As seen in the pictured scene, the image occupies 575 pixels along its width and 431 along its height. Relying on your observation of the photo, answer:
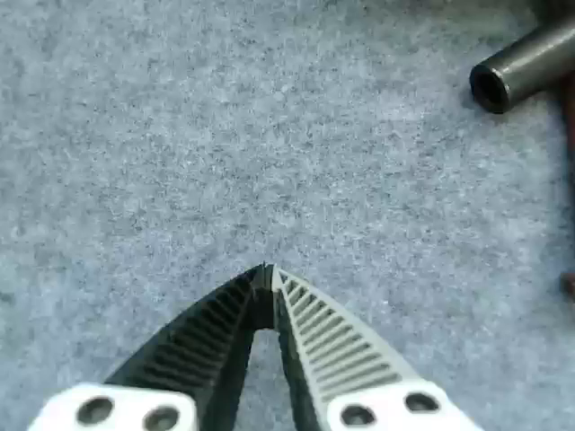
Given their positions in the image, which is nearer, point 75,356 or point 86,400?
point 86,400

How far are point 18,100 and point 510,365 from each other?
180 mm

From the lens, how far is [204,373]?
0.082 metres

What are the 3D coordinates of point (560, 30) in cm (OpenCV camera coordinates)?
(8.3, -5.3, 12.0)

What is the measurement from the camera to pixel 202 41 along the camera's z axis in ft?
0.443

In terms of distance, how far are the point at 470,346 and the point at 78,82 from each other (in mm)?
152

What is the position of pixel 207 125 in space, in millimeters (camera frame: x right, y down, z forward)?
(-24, -28, 133)

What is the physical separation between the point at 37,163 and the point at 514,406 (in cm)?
17.0

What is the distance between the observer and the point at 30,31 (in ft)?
0.454

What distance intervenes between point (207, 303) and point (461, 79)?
0.339ft

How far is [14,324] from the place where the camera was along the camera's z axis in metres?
0.130

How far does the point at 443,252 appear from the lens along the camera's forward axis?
128 mm

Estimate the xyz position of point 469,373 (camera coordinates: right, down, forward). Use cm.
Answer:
(5.8, 5.0, 12.6)

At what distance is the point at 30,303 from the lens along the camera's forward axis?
0.429ft

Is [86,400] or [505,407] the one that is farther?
[505,407]

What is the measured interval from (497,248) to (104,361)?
0.419 ft

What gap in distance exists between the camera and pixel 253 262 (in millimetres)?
130

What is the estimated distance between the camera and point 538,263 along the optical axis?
0.127 meters

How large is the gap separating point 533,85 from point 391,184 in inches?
1.93

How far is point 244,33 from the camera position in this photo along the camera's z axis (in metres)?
0.134
